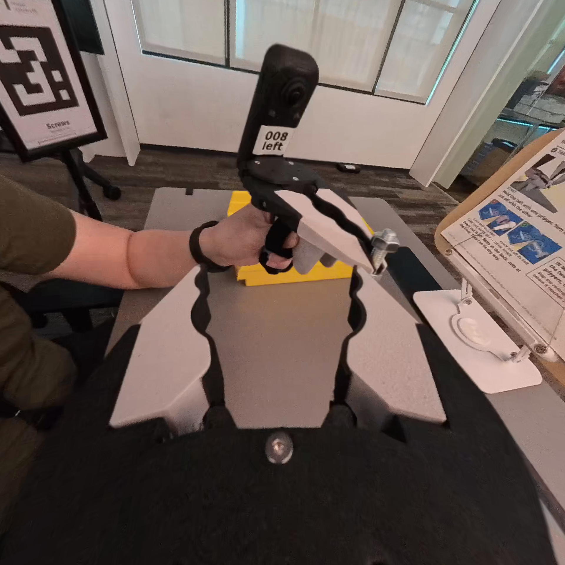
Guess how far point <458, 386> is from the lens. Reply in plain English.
From where the picture was taken, point <458, 386> is about 0.07 m away.

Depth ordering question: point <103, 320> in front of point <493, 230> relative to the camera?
No.

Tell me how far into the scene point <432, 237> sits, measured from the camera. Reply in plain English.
The camera depth at point <432, 237> is 2.20 m.

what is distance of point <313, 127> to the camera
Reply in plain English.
From the viewpoint of this photo, point <313, 127> is 2.66 m away.

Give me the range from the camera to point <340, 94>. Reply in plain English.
In camera coordinates, point <340, 94> has a depth of 2.49 m.

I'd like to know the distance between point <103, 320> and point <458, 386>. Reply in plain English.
Between point <103, 320> and point <458, 386>, the distance is 1.38 m.

